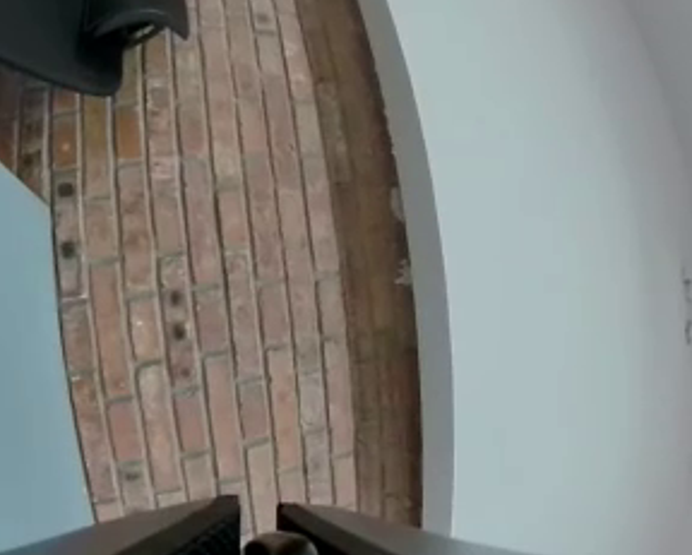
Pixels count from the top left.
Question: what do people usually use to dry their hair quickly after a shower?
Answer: a hair dryer

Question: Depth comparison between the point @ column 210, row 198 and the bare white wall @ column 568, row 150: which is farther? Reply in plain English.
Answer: Checking the point @ column 210, row 198 against the bare white wall @ column 568, row 150, the farther from the camera turns out to be the bare white wall.

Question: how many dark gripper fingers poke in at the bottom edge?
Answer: two

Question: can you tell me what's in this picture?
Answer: a tilted view of reddish brickwork with a large white surface on the right, a pale blue panel on the left, a dark object at the top left and gripper parts along the bottom.

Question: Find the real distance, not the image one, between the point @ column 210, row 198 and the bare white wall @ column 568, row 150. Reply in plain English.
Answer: The direct distance between the point @ column 210, row 198 and the bare white wall @ column 568, row 150 works out to 88.4 centimeters.

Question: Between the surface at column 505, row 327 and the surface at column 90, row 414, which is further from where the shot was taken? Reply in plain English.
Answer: Of the surface at column 90, row 414 and the surface at column 505, row 327, the one with the larger depth is the surface at column 505, row 327.

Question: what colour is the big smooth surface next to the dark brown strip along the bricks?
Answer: white

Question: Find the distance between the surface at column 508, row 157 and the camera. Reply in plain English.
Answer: From the lens, the surface at column 508, row 157 is about 78.9 centimeters away.

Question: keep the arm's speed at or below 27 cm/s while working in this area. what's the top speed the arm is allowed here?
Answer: the arm can go up to 27 cm/s.

